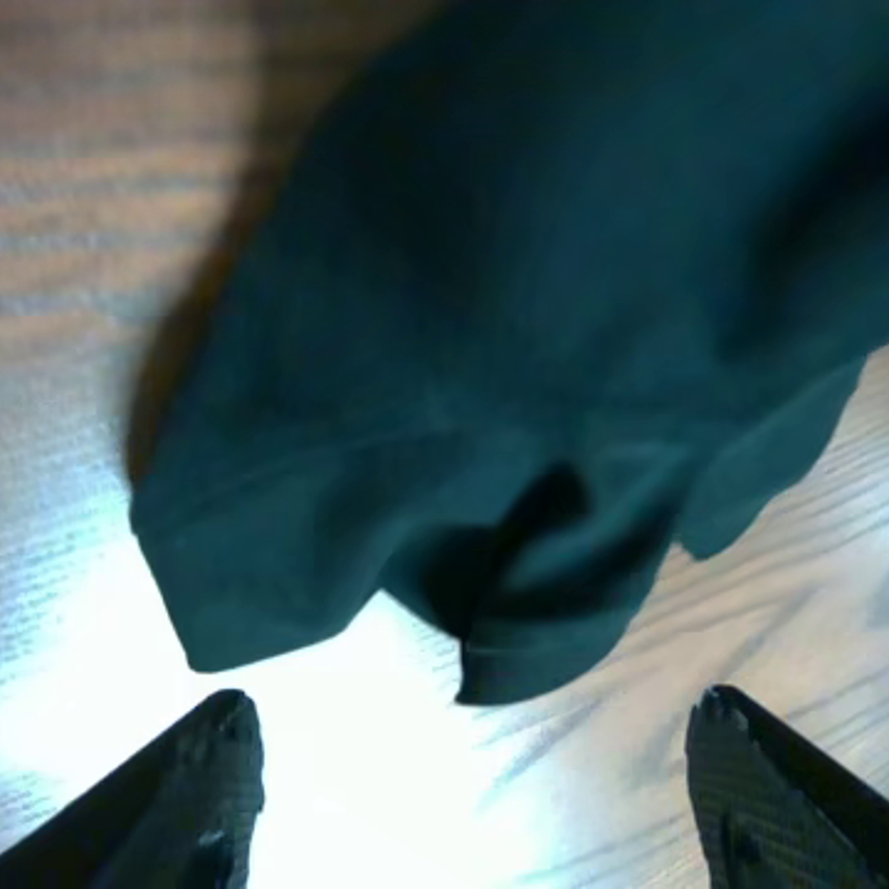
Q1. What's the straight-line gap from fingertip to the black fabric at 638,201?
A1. The fingertips are 7.1 inches from the black fabric at 638,201.

